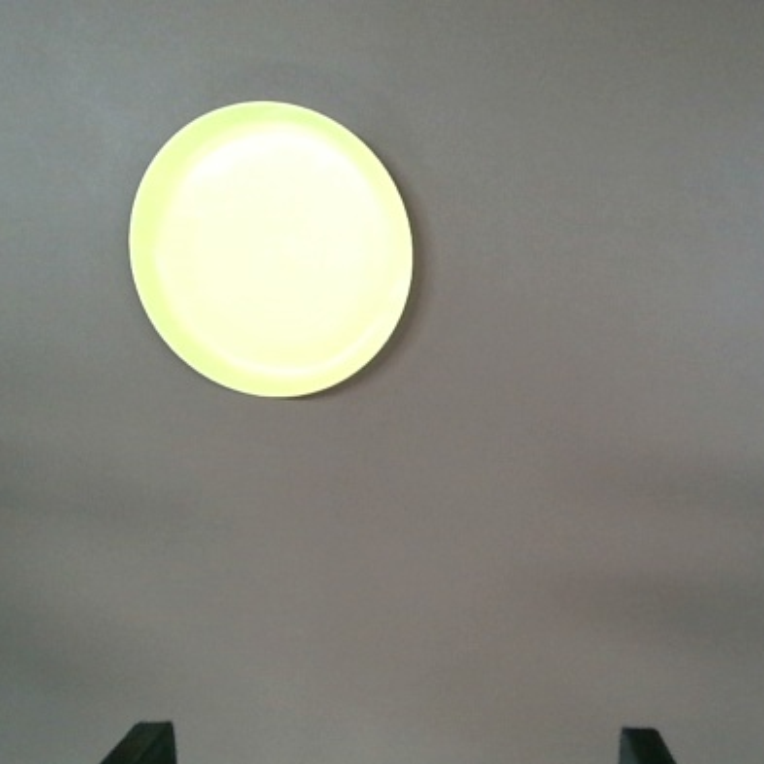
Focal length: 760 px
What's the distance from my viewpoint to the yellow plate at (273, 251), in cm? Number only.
50.1
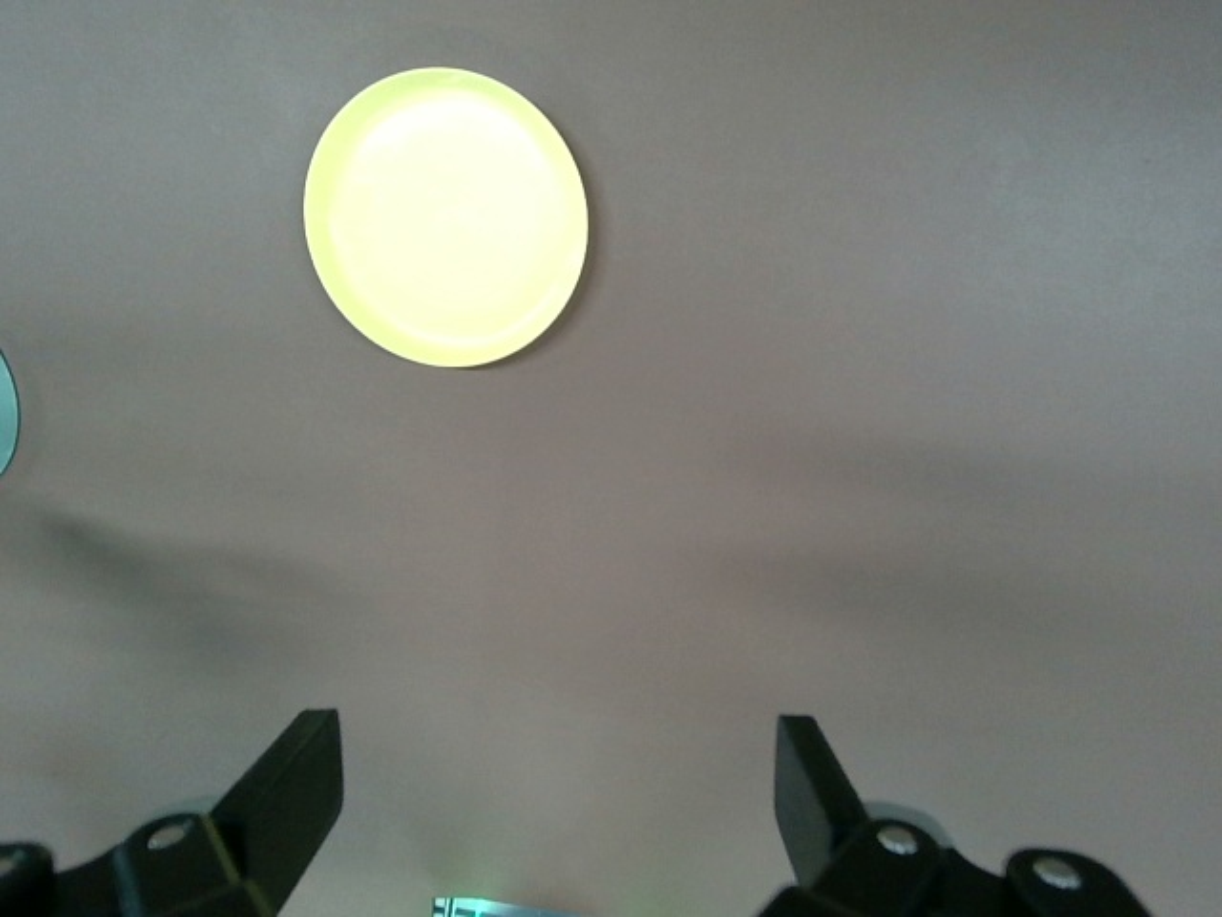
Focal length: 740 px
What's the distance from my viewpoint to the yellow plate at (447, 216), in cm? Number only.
49.0
